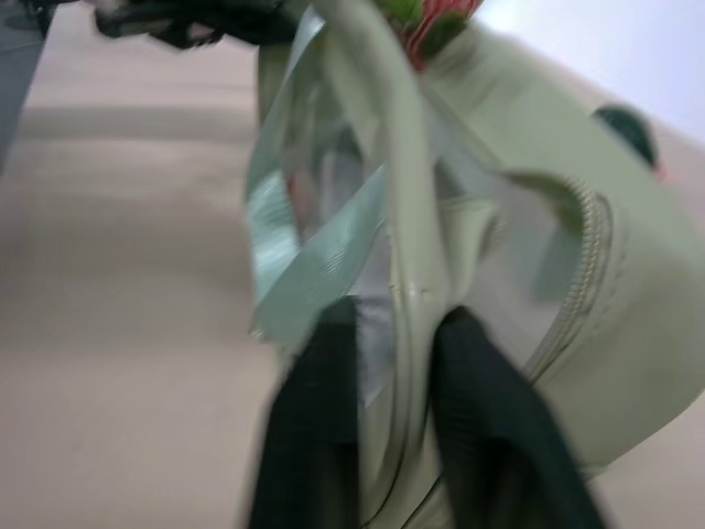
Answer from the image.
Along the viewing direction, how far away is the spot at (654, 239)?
0.089 m, roughly.
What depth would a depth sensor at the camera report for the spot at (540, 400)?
About 0.065 m.
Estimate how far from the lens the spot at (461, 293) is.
Roughly 0.088 m from the viewpoint.
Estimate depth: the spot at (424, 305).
I'd estimate 0.077 m.
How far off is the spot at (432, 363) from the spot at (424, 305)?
Close to 0.010 m.
